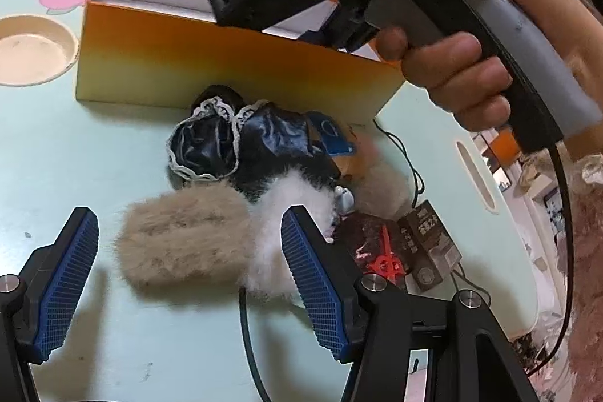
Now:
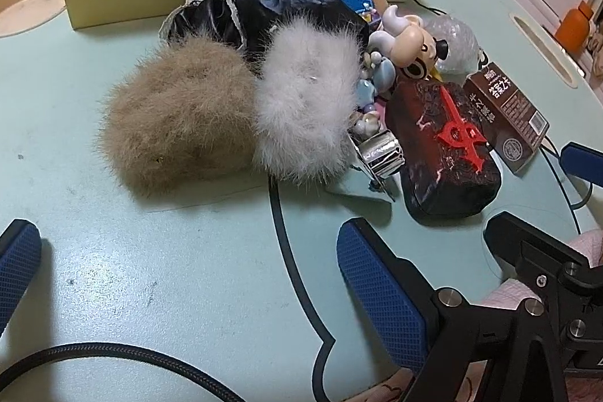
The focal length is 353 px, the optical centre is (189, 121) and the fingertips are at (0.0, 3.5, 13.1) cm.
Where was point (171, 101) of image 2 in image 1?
[193, 240]
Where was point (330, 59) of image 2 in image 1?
[312, 213]
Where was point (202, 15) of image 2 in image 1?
[208, 134]
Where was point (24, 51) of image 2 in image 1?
[23, 110]
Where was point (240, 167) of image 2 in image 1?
[225, 280]
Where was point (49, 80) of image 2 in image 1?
[51, 155]
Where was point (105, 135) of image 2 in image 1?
[120, 242]
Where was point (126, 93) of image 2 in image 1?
[145, 212]
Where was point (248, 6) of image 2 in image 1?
[250, 138]
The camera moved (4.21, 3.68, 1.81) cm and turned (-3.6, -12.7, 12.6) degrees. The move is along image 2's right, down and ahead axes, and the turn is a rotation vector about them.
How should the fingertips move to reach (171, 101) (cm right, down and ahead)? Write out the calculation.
Match in image 1: (193, 240)
Lens distortion: small
With the camera's turn undone = (193, 240) rotated by (3.6, 12.7, -12.6) degrees = (296, 207)
Shift in x = 296 - 171 = 125 px
Pixels from centre = 296 - 189 = 107 px
Depth = (focal length · move right - pixels from centre · move ahead) / shift = (353 · 4.21 - 107 · 1.81) / 125 = (1486.13 - 193.67) / 125 = 1292.46 / 125 = 10.3 cm
Right of the camera = (x - centre x) · depth / focal length = (171 - 189) · 10.3 / 353 = -0.5 cm
Down from the camera = (y - centre y) · depth / focal length = (101 - 121) · 10.3 / 353 = -0.6 cm
Offset = (right, down, depth) - fingertips = (-0.5, -0.6, 10.3) - (0.0, 3.5, 13.1) = (-0.5, -4.1, -2.8) cm
Would closing now pinch that exact spot? no
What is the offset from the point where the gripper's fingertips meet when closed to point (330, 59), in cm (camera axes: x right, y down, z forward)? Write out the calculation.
Match in image 1: (312, 213)
Lens distortion: too large to triangulate
Depth ≈ 11.2 cm
Right of the camera ≈ 4.8 cm
Down from the camera ≈ -2.1 cm
Offset = (right, down, depth) - fingertips = (4.8, -2.1, 11.2) - (0.0, 3.5, 13.1) = (4.8, -5.6, -1.9) cm
Would closing now pinch that exact spot? no
